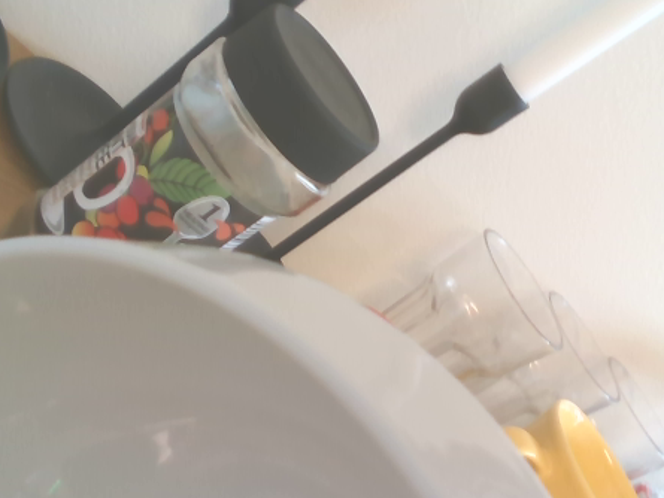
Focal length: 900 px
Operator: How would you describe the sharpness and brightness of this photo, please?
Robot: Bright, hazy and slightly blurry.
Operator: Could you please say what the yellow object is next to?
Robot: The yellow object is next to the clear drinking glasses.
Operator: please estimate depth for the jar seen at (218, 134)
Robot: Roughly 31.4 cm.
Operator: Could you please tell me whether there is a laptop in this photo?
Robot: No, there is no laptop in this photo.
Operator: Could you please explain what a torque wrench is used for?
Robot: A torque wrench is used to tighten bolts or nuts to a specific torque.
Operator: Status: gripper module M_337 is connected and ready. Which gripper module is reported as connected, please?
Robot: Module M_337
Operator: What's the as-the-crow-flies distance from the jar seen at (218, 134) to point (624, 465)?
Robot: Roughly 40.2 cm.
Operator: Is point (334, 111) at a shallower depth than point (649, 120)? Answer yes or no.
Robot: Yes.
